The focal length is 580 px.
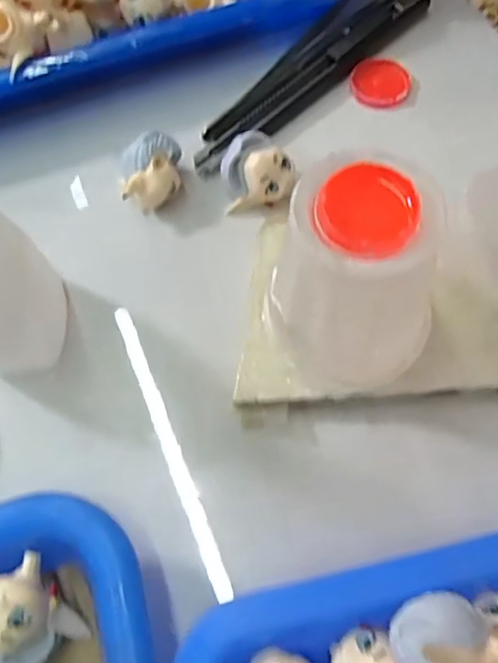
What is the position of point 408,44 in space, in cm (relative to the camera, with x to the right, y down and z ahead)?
(7.2, -13.0, 26.3)

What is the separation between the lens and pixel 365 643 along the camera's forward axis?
0.15m

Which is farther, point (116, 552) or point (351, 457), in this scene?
point (351, 457)

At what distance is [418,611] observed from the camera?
0.456ft

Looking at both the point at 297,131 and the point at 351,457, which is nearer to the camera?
the point at 351,457

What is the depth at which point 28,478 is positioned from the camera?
0.638 feet

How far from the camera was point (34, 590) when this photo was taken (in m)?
0.16

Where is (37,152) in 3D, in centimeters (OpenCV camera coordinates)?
(-9.0, -7.6, 24.6)

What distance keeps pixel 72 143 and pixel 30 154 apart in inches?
0.71

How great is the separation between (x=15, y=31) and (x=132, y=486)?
0.586ft

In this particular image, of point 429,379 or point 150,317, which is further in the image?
point 150,317

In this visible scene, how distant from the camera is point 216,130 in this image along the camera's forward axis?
0.24 m

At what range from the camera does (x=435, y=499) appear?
18.3cm

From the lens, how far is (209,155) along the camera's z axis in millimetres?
239

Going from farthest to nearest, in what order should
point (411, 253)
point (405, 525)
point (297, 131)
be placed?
1. point (297, 131)
2. point (405, 525)
3. point (411, 253)

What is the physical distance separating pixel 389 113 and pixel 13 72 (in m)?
0.15

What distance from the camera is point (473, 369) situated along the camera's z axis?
0.19 metres

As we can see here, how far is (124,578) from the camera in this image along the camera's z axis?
152mm

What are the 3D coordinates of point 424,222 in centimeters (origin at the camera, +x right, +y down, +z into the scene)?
(4.4, -2.7, 14.5)

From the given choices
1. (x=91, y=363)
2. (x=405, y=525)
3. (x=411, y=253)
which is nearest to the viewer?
(x=411, y=253)

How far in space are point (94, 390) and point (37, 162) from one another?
10.7cm

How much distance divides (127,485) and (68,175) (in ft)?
0.44

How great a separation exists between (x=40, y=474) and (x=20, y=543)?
0.03 metres
